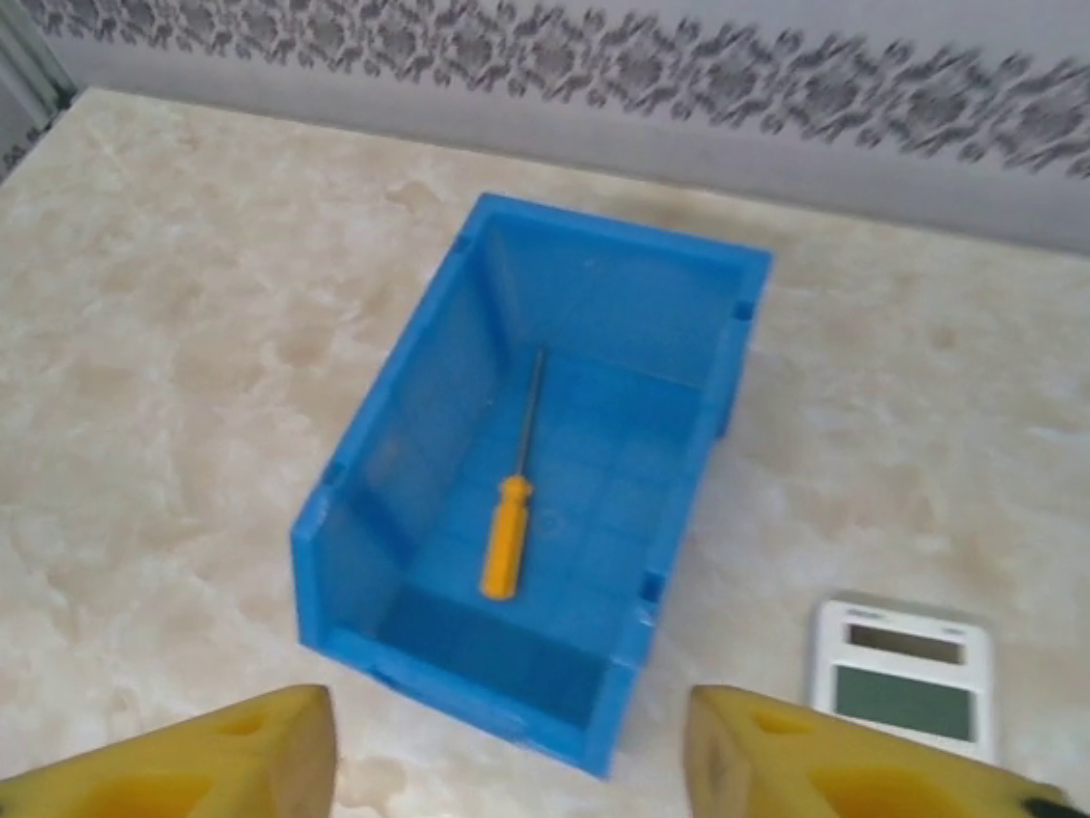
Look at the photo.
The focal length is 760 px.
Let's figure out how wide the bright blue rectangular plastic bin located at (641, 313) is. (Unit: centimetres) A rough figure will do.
I'd estimate 15cm.

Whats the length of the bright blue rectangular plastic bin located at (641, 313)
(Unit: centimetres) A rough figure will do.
Around 24cm, longest side.

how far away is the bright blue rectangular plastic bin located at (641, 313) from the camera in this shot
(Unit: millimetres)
It's 409mm away.

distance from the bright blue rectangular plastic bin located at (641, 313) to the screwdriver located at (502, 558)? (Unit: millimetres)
Best guess: 150mm.

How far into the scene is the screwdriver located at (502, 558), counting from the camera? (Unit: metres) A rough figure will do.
I'd estimate 0.40m.

